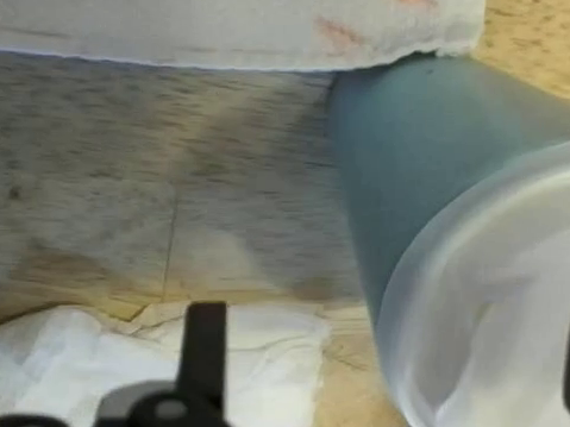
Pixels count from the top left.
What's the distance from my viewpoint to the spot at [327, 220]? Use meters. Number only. 0.341
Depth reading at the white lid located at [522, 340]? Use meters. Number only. 0.194
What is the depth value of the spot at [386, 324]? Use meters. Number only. 0.204
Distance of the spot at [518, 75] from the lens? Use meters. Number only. 0.326
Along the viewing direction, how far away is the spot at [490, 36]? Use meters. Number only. 0.317
